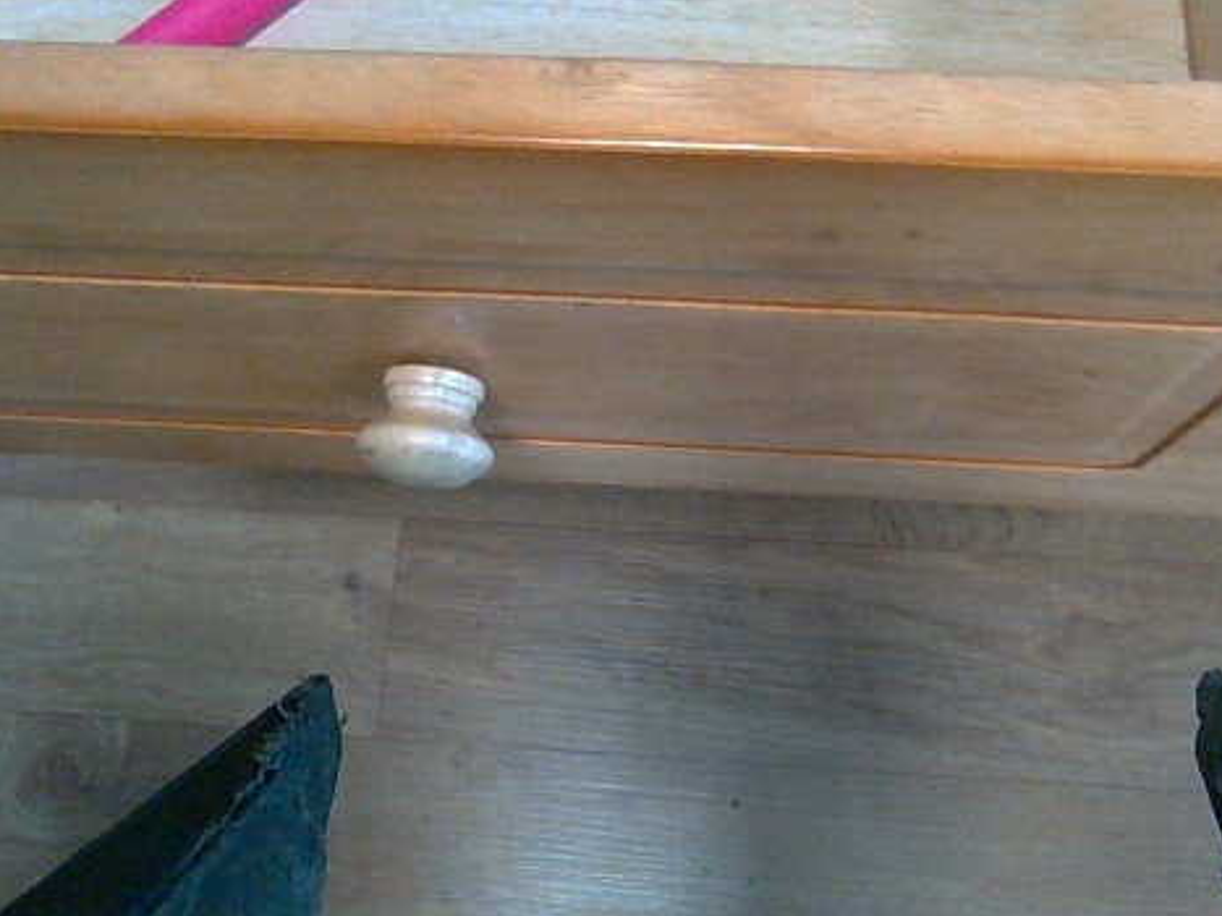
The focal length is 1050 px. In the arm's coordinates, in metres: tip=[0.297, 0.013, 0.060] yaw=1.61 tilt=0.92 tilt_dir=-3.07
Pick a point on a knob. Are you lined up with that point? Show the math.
Knob: at (427, 422)
Spot straight below the gripper: (719, 861)
Gap right in the picture ≈ -0.054 m
Gap up in the picture ≈ 0.061 m
Picture right, in the arm's axes = (cos(yaw), sin(yaw)) = (cos(1.61), sin(1.61)) = (-0.039, 0.999)
Picture up, in the arm's axes = (-sin(yaw), cos(yaw)) = (-0.999, -0.039)
Move = gap right × picture right + gap up × picture up = -0.054 × (-0.039, 0.999) + 0.061 × (-0.999, -0.039) = (-0.059, -0.056) m
Target = tip + move = (0.297, 0.013) + (-0.059, -0.056) = (0.238, -0.043) m
Distance to move = √((-0.059)² + (-0.056)²) = 0.081 m
Lined up (within 0.02 m)? 0.081 ≥ 0.02, so no
